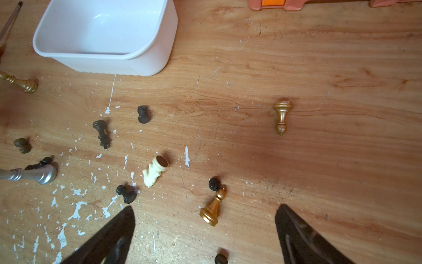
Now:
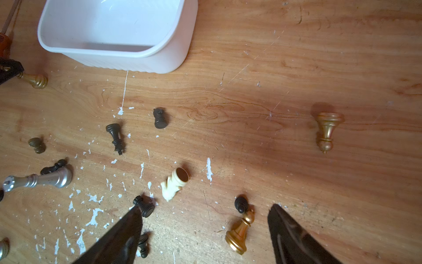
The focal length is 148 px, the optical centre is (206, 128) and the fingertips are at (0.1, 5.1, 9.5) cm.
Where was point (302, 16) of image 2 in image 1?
[261, 29]
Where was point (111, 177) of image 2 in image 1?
[96, 171]
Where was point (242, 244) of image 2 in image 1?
[214, 216]
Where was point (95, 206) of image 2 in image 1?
[79, 199]
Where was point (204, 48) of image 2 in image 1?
[183, 55]
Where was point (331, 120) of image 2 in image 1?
[283, 107]
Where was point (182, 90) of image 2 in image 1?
[164, 90]
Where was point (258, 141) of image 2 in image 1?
[228, 129]
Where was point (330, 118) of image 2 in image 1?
[283, 105]
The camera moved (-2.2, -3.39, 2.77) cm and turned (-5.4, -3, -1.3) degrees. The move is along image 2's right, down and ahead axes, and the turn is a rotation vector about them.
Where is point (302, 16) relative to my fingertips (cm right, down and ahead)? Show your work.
In image 1: (261, 29)
Lens distortion: small
Without the rotation = (261, 29) rotated by (5.4, 3, 1.3) degrees = (277, 6)
Parallax in x = 277 - 302 = -25 px
Pixels from centre = 277 - 206 = 71 px
Depth = (focal length * move right - pixels from centre * move ahead) / parallax = (148 * (-2.2) - 71 * 2.77) / (-25) = (-325.6 - 196.67) / (-25) = -522.27 / (-25) = 20.9 cm
Right of the camera: about 13.7 cm
Down from the camera: about -14.8 cm
Offset = (right, down, depth) - fingertips = (13.7, -14.8, 20.9) - (0.1, 5.1, 9.5) = (13.6, -19.9, 11.4) cm
Between the fingers? no
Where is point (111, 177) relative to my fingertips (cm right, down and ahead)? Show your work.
In image 1: (96, 171)
Lens distortion: small
Without the rotation = (96, 171) rotated by (5.4, 3, 1.3) degrees = (109, 153)
Parallax in y = 153 - 177 = -24 px
Pixels from centre = 153 - 128 = 25 px
Depth = (focal length * move down - pixels from centre * move ahead) / parallax = (148 * (-3.39) - 25 * 2.77) / (-24) = (-501.72 - 69.25) / (-24) = -570.97 / (-24) = 23.8 cm
Right of the camera: about -15.2 cm
Down from the camera: about 7.4 cm
Offset = (right, down, depth) - fingertips = (-15.2, 7.4, 23.8) - (0.1, 5.1, 9.5) = (-15.3, 2.3, 14.3) cm
Between the fingers? no
